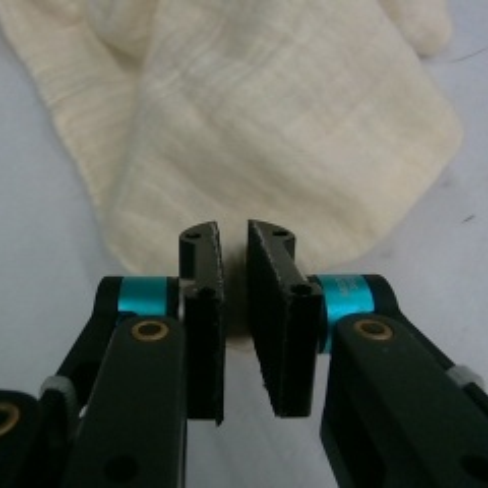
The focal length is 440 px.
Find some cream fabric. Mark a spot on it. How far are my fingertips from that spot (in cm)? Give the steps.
Where the fingertips would meet: at (221, 269), depth: about 11.2 cm
Cream fabric: at (245, 108), depth: about 15.2 cm
Ahead = object depth - fingertip depth = 15.2 - 11.2 = 4.0 cm
Right of the fingertips: about 1.1 cm
Down from the fingertips: about -5.3 cm
Total distance = sqrt(ahead^2 + right^2 + down^2) = sqrt(4.0^2 + 1.1^2 + (-5.3)^2) = 6.7 cm
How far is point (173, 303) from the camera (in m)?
0.083
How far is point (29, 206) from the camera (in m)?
0.158
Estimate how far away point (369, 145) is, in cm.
14.9
